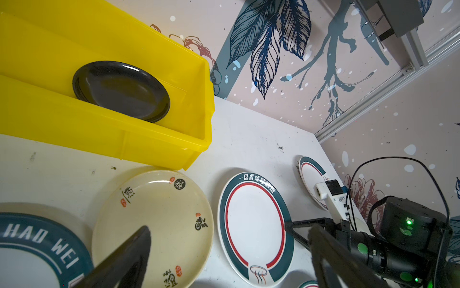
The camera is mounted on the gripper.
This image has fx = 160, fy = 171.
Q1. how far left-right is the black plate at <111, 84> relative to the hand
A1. 22.0 cm left

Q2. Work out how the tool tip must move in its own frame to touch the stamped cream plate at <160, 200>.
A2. 10.2 cm left; 9.9 cm down; 12.2 cm forward

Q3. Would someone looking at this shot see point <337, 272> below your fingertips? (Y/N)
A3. Y

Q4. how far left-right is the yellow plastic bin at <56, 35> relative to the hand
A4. 31.2 cm left

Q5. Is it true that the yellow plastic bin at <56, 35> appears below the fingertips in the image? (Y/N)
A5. N

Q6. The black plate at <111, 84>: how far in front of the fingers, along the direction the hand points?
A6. 26.0 cm

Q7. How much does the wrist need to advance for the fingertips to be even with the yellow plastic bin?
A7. 28.8 cm

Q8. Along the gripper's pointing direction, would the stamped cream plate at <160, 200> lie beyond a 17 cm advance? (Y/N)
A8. N

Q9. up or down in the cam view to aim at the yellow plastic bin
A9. Up

